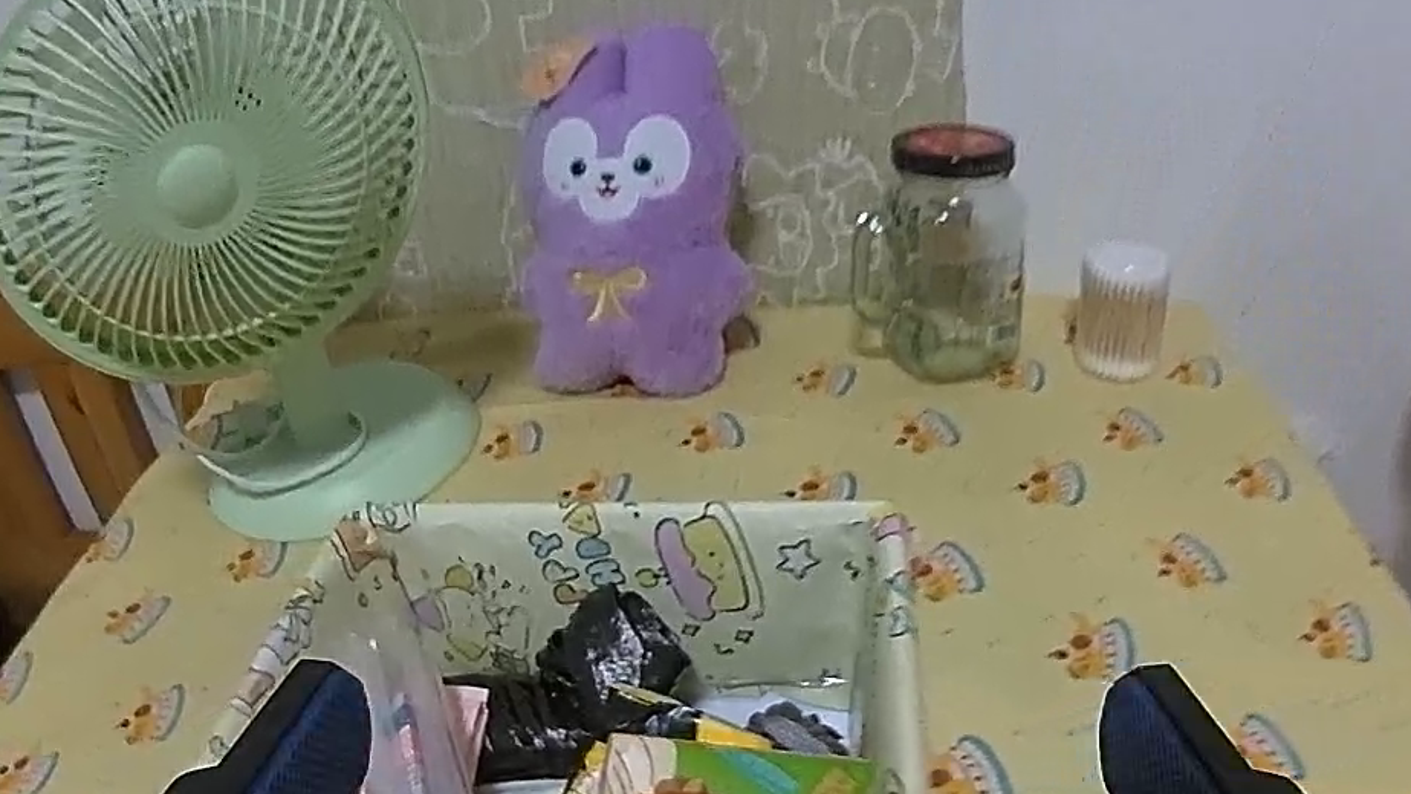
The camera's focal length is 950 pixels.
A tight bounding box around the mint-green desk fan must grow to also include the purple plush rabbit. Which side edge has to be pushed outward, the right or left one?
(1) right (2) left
(1) right
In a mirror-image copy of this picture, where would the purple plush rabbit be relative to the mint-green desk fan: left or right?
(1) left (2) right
(1) left
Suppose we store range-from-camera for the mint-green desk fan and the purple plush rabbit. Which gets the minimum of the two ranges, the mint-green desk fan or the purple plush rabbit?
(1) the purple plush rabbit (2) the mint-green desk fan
(2) the mint-green desk fan
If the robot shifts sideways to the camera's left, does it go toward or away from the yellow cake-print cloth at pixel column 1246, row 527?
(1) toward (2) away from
(2) away from
